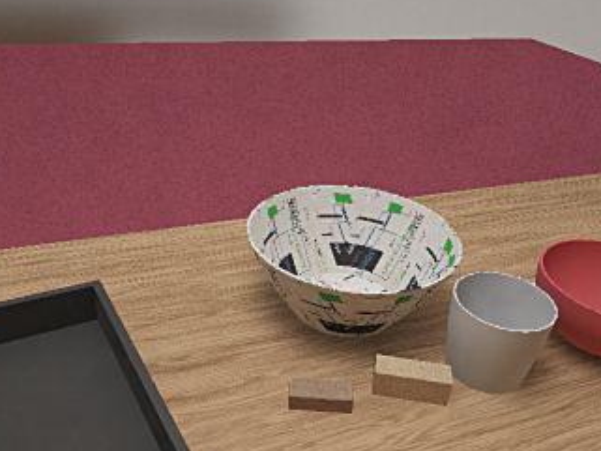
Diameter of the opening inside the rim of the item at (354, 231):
22.9 cm
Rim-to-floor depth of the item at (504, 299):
7.9 cm
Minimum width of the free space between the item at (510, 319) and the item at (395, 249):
0.9 cm
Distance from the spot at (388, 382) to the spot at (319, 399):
7.2 cm
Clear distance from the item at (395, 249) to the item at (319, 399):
6.6 cm
